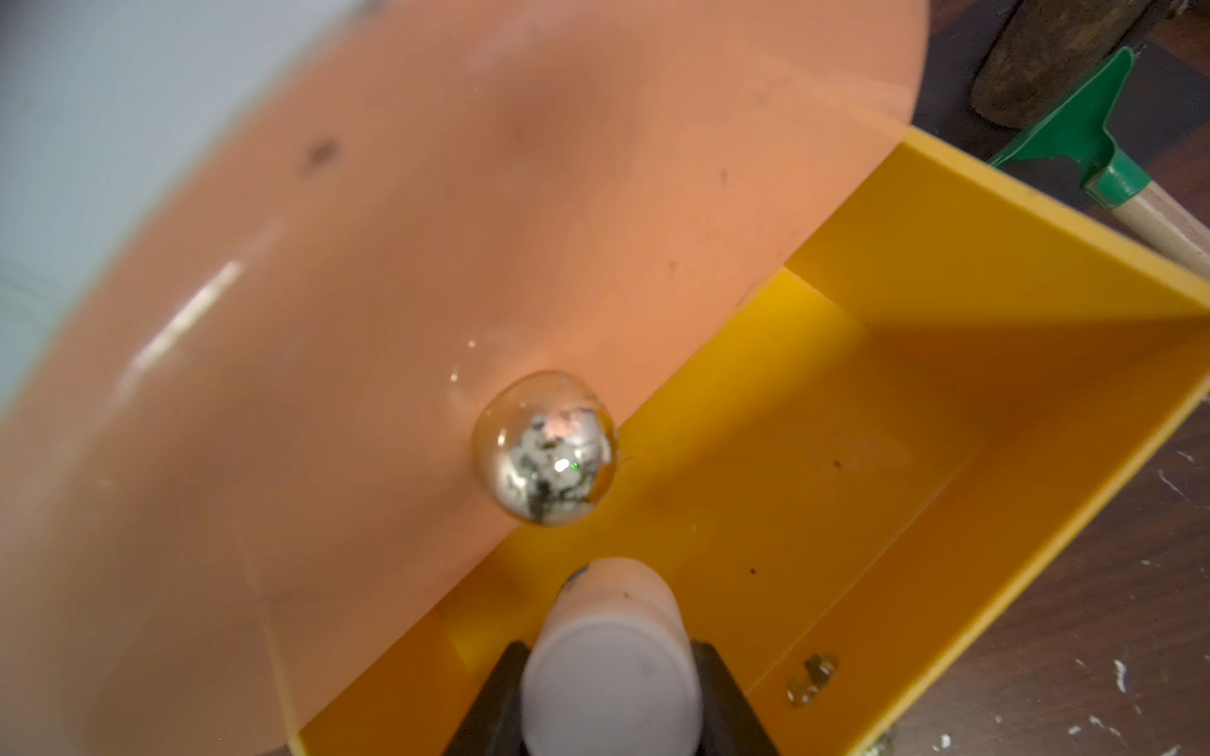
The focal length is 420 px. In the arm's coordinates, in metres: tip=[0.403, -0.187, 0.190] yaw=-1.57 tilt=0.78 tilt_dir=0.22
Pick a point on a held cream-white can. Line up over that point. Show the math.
Held cream-white can: pixel (605, 607)
Where the gripper would land: (606, 652)
Offset right in the image: about 0.005 m
Offset up in the image: about 0.011 m
Image right, in the arm's axes = (cos(yaw), sin(yaw)) = (cos(-1.57), sin(-1.57)) = (0.001, -1.000)
Image up, in the arm's axes = (-sin(yaw), cos(yaw)) = (1.000, 0.001)
Move = offset right * image right + offset up * image up = 0.005 * (0.001, -1.000) + 0.011 * (1.000, 0.001) = (0.011, -0.005) m
Goal = tip + move = (0.403, -0.187) + (0.011, -0.005) = (0.414, -0.192) m
Length of the move = sqrt(0.011^2 + (-0.005)^2) = 0.012 m
Already lined up (within 0.02 m)? 0.012 < 0.02, so yes
